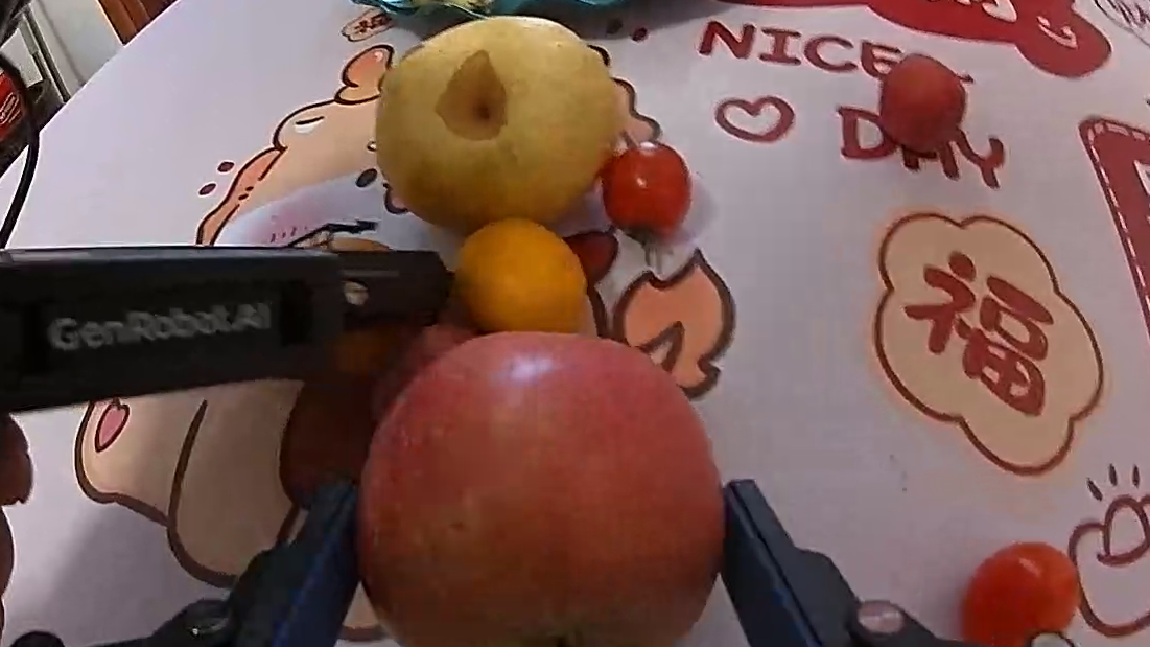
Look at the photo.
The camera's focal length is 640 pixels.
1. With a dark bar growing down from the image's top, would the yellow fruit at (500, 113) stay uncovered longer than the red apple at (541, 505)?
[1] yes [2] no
[2] no
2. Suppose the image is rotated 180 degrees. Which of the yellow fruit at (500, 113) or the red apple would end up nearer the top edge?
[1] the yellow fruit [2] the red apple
[2] the red apple
